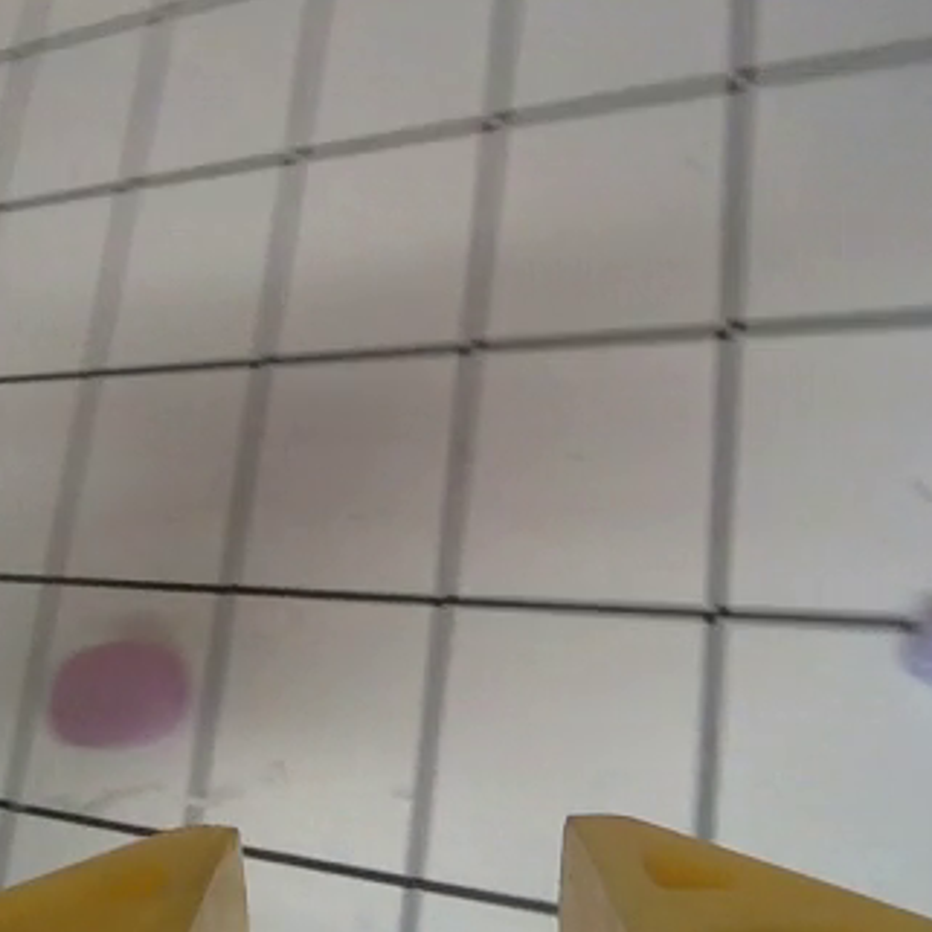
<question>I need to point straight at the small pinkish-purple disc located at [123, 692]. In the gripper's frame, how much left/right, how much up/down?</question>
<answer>Left 10.4 cm, then down 21.6 cm.</answer>
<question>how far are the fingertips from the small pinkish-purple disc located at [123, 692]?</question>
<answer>Approximately 38.4 cm.</answer>
